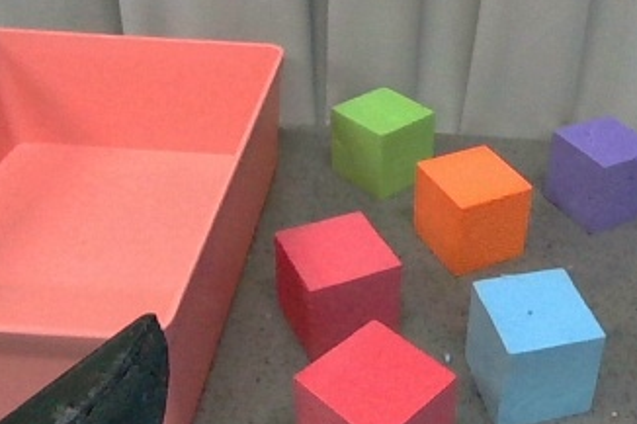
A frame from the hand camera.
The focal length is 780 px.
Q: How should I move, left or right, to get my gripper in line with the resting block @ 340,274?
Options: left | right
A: left
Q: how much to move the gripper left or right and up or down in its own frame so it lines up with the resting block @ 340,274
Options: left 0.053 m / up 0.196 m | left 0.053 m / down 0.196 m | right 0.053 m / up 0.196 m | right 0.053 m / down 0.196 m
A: left 0.053 m / down 0.196 m
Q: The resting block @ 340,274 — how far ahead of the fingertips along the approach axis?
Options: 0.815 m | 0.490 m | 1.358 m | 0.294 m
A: 0.294 m
